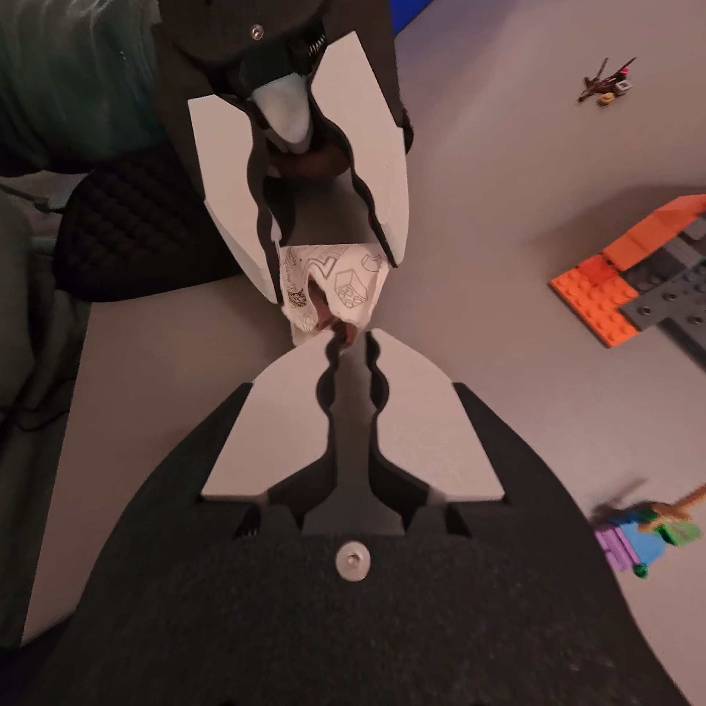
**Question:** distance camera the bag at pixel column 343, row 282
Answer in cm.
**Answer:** 13.5 cm

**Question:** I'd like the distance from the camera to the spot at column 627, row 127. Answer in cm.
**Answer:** 20.7 cm

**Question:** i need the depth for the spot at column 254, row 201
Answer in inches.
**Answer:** 5.3 in

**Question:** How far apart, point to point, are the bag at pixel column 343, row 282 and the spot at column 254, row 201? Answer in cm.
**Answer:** 5.4 cm

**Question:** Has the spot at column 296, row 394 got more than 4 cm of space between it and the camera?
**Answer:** Yes

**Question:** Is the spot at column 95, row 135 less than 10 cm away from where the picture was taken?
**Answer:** No

